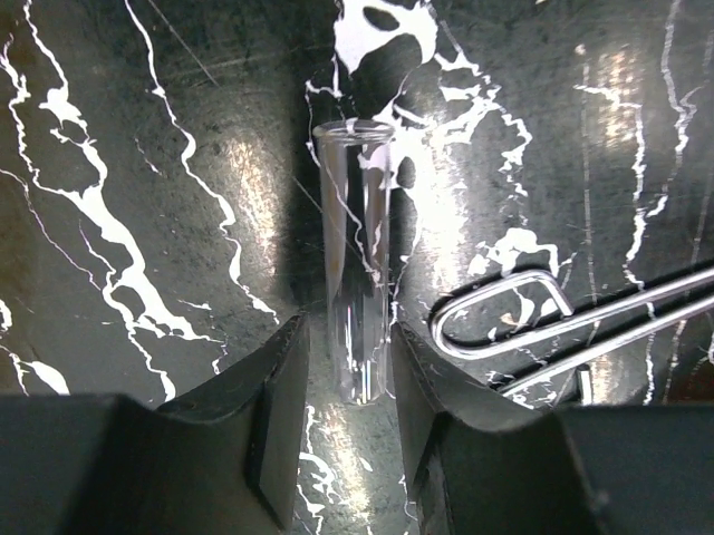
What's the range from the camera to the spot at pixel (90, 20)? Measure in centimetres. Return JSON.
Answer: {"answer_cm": 11}
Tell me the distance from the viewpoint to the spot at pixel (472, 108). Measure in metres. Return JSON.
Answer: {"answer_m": 0.13}
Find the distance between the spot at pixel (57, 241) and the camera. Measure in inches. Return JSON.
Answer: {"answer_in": 6}
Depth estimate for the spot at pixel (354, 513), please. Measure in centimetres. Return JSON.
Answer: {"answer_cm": 21}
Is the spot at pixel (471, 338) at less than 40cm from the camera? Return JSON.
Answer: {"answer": true}
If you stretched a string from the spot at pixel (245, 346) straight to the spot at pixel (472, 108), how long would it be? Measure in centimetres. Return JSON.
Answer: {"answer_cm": 11}
